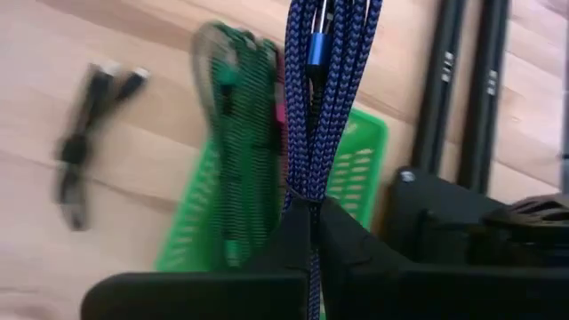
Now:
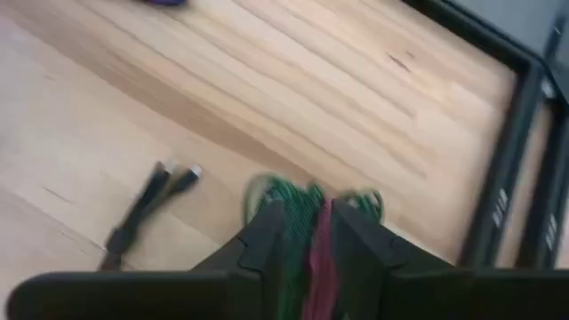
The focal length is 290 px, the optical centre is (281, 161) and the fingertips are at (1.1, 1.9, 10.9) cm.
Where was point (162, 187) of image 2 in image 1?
[105, 90]
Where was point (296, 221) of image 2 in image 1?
[251, 79]
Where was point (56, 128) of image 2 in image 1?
out of view
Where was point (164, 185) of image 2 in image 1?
[108, 88]
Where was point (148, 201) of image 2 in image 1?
[93, 106]
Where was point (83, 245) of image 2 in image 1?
[30, 167]
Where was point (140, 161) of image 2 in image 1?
[73, 70]
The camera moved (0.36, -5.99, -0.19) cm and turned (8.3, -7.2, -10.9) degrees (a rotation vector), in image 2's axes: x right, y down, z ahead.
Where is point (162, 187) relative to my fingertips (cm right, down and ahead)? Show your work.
Match in image 1: (105, 90)
Lens distortion: small
Corrected for the turn = (105, 90) rotated by (-8.3, 7.2, 10.9) degrees = (167, 110)
Parallax in y = 110 − 187 = -77 px
Pixels from centre = 110 − 161 = -51 px
Depth = (focal length × move down − pixels from centre × move ahead) ÷ parallax = (290 × (-5.99) − (-51) × (-0.19)) ÷ (-77) = (-1737.1 − 9.69) ÷ (-77) = -1746.79 ÷ (-77) = 22.7 cm
Right of the camera = (x − centre x) × depth ÷ focal length = (162 − 281) × 22.7 ÷ 290 = -9.3 cm
Down from the camera = (y − centre y) × depth ÷ focal length = (187 − 161) × 22.7 ÷ 290 = 2.0 cm
Offset = (right, down, depth) − fingertips = (-9.3, 2.0, 22.7) − (1.1, 1.9, 10.9) = (-10.4, 0.1, 11.8) cm
Would closing now pinch that exact spot? no
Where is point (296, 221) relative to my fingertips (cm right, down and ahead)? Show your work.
Match in image 1: (251, 79)
Lens distortion: small
Corrected for the turn = (251, 79) rotated by (-8.3, 7.2, 10.9) degrees = (299, 122)
Parallax in y = 122 − 221 = -99 px
Pixels from centre = 122 − 161 = -39 px
Depth = (focal length × move down − pixels from centre × move ahead) ÷ parallax = (290 × (-5.99) − (-39) × (-0.19)) ÷ (-99) = (-1737.1 − 7.41) ÷ (-99) = -1744.51 ÷ (-99) = 17.6 cm
Right of the camera = (x − centre x) × depth ÷ focal length = (296 − 281) × 17.6 ÷ 290 = 0.9 cm
Down from the camera = (y − centre y) × depth ÷ focal length = (221 − 161) × 17.6 ÷ 290 = 3.6 cm
Offset = (right, down, depth) − fingertips = (0.9, 3.6, 17.6) − (1.1, 1.9, 10.9) = (-0.2, 1.7, 6.7) cm
Would closing now pinch that exact spot? no
